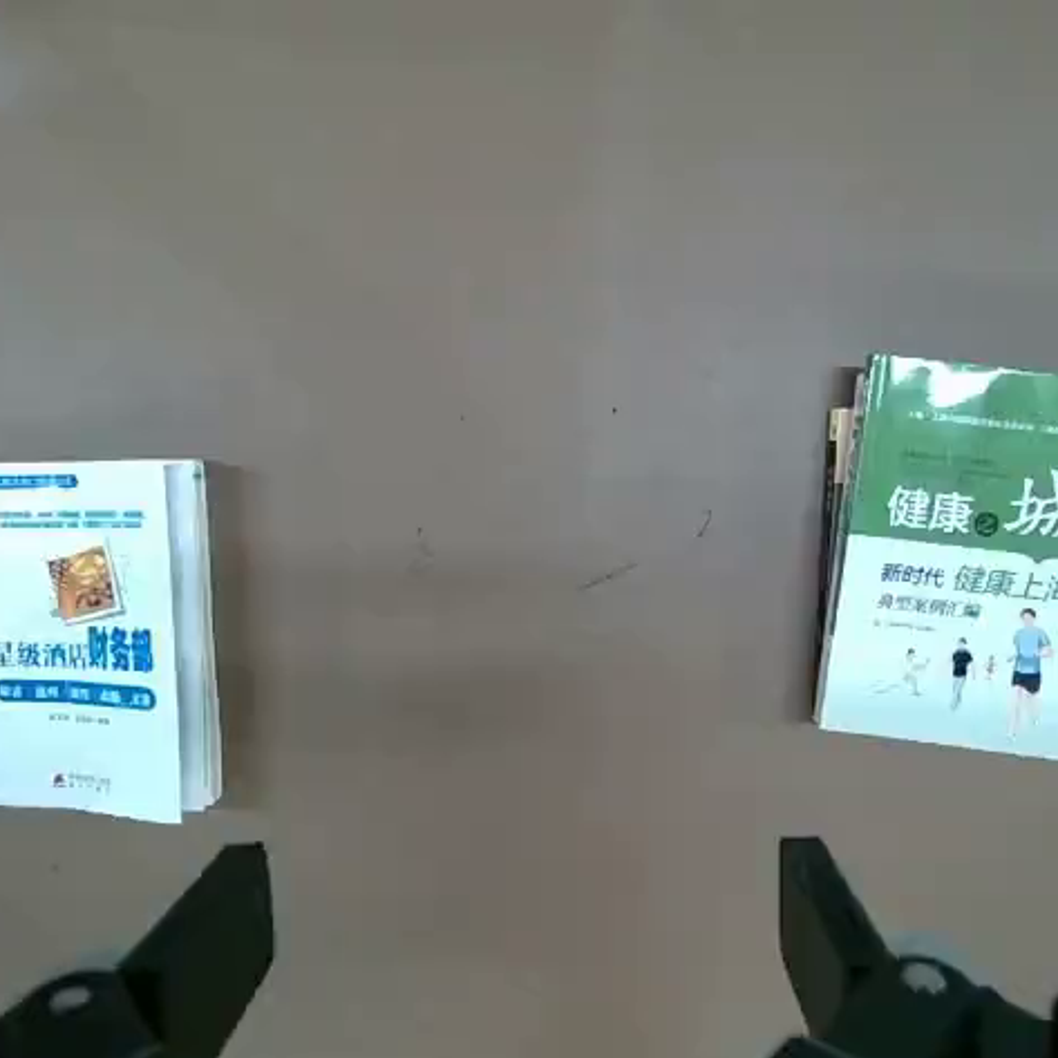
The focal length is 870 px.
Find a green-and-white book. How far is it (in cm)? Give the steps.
Location: (978, 562)
Opposite edges: (950, 745), (1002, 368)
Size in the image = sqrt((1002 - 950)^2 + (745 - 368)^2) = 381 px
Actual size ≈ 24.0 cm
Depth = focal length * actual size / size in the image = 870 * 24.0 / 381 = 54.8 cm
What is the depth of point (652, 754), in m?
0.599
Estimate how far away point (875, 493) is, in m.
0.541
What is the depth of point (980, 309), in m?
0.566
